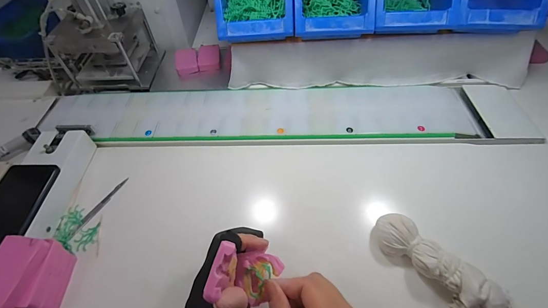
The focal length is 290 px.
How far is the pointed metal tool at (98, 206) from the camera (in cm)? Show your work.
Edge pixels: (128, 178), (70, 236)
True size parallel to the image plane ≈ 12.1 cm
Size in the image = sqrt((128 - 70)^2 + (236 - 178)^2) = 82 px
Distance from the camera = focal length * true size / size in the image = 290 * 12.1 / 82 = 42.8 cm
